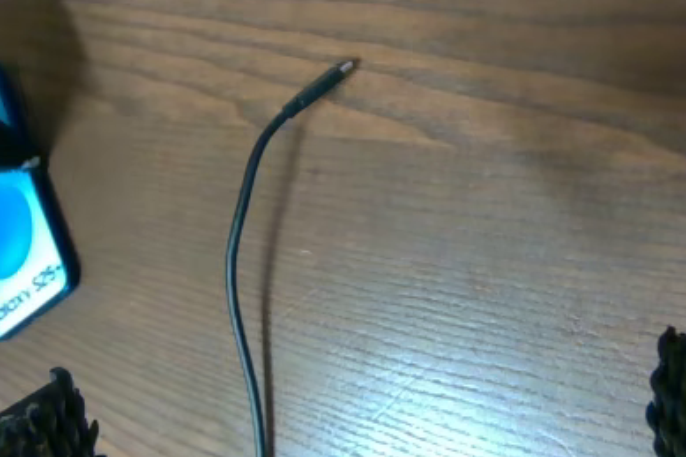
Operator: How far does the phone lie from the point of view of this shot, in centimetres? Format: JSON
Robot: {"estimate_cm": 31.1}
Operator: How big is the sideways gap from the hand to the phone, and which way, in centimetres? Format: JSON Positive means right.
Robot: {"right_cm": -18.6}
